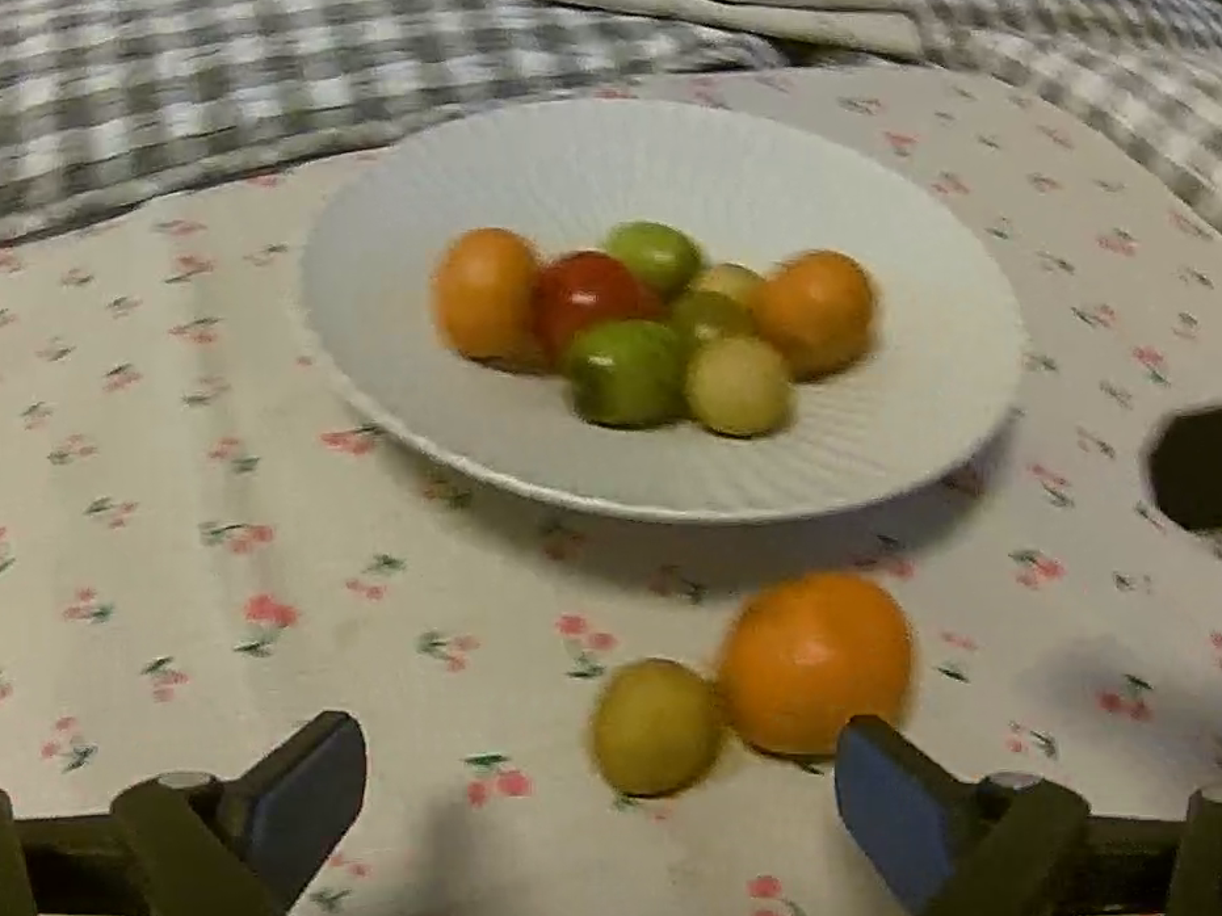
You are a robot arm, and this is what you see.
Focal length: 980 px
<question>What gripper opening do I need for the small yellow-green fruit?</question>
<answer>0.029m</answer>
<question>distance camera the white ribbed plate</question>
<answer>0.273m</answer>
